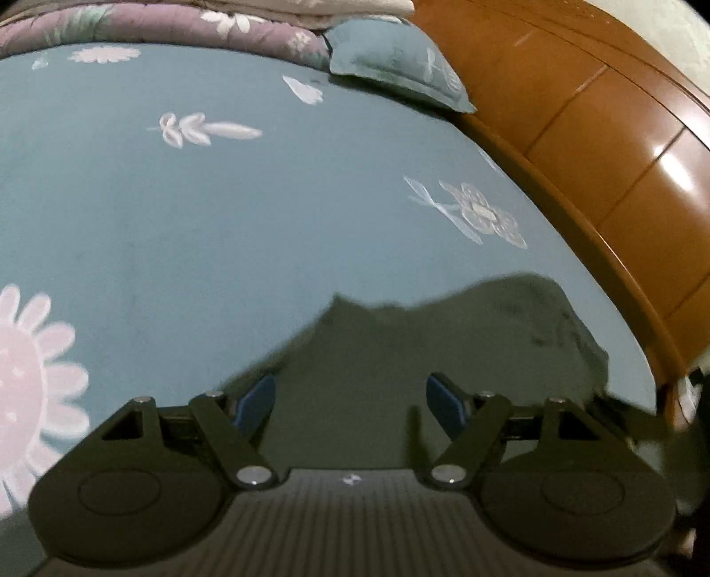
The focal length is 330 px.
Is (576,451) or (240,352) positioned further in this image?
(240,352)

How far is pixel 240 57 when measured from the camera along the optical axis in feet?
1.690

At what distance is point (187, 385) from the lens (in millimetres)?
141

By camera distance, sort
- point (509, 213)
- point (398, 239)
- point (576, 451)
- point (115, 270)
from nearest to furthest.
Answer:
1. point (576, 451)
2. point (115, 270)
3. point (398, 239)
4. point (509, 213)

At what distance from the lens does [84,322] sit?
0.428 ft

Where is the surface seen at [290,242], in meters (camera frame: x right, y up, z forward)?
(-0.043, 0.041, 0.234)

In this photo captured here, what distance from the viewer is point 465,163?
0.589 m

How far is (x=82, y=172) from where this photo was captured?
0.183m

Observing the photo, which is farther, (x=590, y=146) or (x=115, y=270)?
(x=590, y=146)

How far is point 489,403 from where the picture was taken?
9.2 centimetres

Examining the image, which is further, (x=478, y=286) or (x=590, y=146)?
(x=590, y=146)

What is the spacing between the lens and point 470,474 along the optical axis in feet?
0.197

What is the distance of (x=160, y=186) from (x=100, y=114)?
0.545ft

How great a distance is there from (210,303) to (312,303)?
0.208 ft

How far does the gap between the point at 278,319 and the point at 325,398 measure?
5.6 cm

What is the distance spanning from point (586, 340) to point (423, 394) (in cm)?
25.2

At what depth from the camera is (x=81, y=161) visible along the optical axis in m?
0.189

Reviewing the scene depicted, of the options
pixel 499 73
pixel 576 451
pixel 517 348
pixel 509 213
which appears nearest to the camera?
pixel 576 451

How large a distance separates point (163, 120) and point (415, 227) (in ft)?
0.956

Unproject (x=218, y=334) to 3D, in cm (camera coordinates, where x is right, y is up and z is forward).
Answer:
(-7.0, -1.9, 16.5)

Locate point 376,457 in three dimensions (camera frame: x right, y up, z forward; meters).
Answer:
(0.013, -0.077, 0.147)

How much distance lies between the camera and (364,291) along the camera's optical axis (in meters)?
0.235

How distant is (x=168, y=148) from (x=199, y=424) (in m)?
0.267
